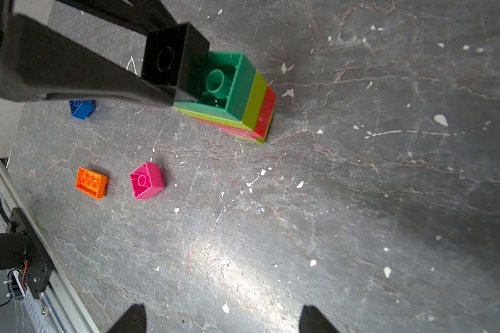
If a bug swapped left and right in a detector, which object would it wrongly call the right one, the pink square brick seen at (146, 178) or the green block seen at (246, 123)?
the pink square brick
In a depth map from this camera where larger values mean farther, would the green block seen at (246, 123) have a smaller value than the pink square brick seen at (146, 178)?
yes
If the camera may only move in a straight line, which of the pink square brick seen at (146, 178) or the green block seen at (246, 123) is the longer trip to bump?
the pink square brick
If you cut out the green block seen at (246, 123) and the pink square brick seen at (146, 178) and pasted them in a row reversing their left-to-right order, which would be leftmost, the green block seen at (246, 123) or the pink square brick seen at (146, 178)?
the green block
